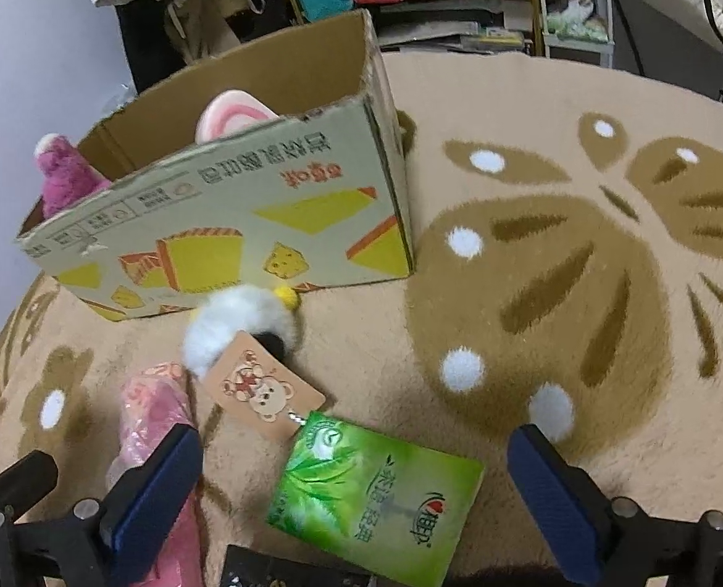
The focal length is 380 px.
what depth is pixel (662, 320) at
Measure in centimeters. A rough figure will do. 15 cm
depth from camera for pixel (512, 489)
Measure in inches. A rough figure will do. 5 in
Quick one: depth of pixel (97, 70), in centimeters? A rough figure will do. 87 cm
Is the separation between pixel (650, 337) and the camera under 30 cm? yep
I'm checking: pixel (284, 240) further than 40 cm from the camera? nope
